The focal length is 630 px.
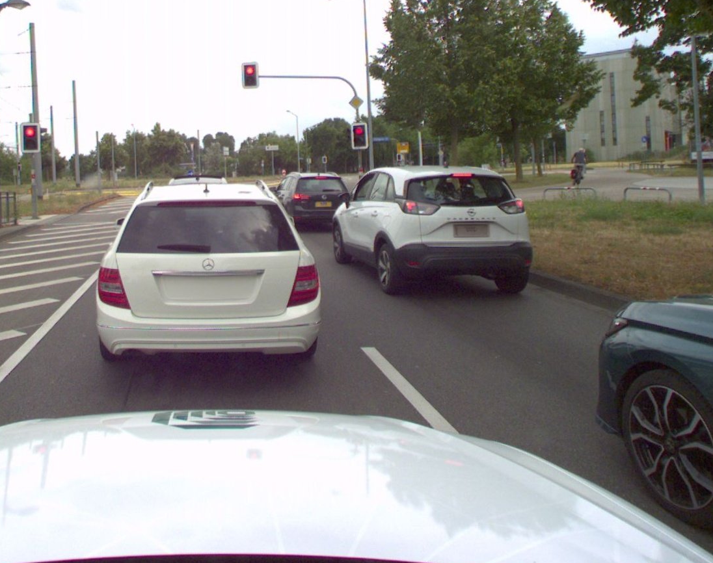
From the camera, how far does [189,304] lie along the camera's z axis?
4.25 m

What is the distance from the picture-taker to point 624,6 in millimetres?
9003

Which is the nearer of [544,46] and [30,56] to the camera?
[30,56]

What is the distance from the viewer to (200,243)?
4.35 m

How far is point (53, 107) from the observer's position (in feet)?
195

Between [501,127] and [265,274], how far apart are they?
36.8 m

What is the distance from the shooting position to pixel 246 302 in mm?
4399

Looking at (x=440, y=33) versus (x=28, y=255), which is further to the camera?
(x=440, y=33)

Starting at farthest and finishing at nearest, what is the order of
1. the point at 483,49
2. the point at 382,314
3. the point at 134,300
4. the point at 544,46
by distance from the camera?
1. the point at 544,46
2. the point at 483,49
3. the point at 382,314
4. the point at 134,300

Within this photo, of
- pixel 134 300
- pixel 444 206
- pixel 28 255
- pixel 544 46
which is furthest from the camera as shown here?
pixel 544 46

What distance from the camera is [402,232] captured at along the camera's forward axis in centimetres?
787

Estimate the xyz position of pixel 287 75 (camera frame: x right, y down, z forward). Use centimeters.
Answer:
(-265, -773, 2353)

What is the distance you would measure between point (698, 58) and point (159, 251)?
6169cm

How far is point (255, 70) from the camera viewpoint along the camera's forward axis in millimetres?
23026

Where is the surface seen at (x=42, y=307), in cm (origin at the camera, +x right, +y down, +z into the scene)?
(-359, 35, 676)

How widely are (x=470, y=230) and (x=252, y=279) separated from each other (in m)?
4.06

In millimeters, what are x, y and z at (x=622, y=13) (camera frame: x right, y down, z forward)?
(3420, -3567, 9100)

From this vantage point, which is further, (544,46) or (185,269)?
(544,46)

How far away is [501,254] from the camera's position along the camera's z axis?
26.1 feet

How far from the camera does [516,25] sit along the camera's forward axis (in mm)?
31543

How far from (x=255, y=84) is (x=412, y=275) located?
1733 cm

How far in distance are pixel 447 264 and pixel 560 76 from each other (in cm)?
3461

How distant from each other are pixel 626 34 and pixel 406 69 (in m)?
8.20
